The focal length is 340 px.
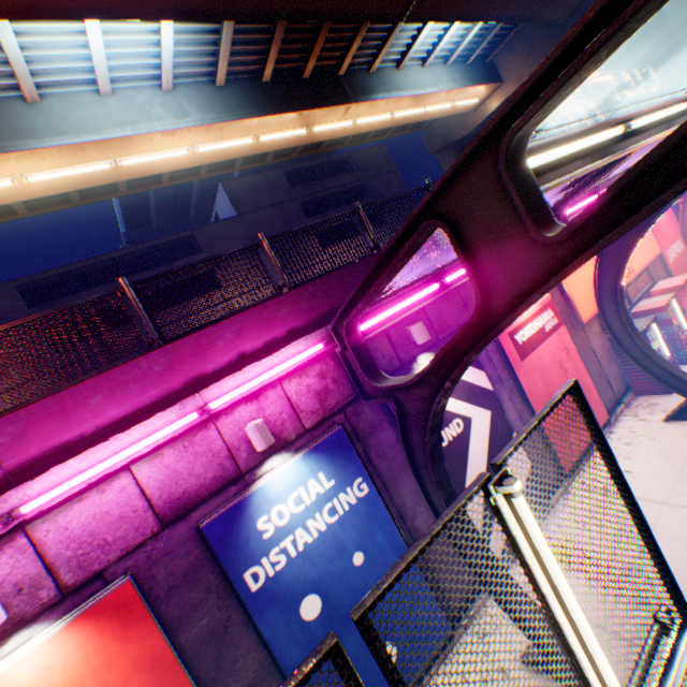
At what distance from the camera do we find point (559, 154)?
117 inches

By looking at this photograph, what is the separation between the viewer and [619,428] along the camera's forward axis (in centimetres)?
948

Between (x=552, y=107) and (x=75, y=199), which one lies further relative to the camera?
(x=75, y=199)

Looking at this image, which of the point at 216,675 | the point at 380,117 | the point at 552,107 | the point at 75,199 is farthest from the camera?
the point at 380,117

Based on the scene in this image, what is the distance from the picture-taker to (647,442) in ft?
27.9

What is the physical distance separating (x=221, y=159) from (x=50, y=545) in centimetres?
1315

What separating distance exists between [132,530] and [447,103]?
72.8 feet

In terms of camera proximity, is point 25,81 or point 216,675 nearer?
point 216,675

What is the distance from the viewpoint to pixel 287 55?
39.7 feet

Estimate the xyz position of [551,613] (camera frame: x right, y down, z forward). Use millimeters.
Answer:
(1400, 1819, 2314)

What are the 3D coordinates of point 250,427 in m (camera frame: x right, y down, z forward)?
(-1.39, 1.26, 5.13)

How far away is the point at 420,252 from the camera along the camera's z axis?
25.9 ft

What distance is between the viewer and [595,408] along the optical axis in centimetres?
955

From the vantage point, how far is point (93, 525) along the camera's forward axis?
4.43 metres

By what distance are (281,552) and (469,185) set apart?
18.0ft

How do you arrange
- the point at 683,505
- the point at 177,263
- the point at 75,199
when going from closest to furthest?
the point at 683,505
the point at 75,199
the point at 177,263

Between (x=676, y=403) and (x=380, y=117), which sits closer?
(x=676, y=403)

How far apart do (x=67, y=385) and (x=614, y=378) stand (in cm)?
1351

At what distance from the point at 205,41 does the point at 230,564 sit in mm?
13516

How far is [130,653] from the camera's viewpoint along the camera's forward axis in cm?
428

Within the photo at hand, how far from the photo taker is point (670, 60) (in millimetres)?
32094

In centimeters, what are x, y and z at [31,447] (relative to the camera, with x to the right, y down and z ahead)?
(-393, 131, 433)

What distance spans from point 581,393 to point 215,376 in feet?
15.7
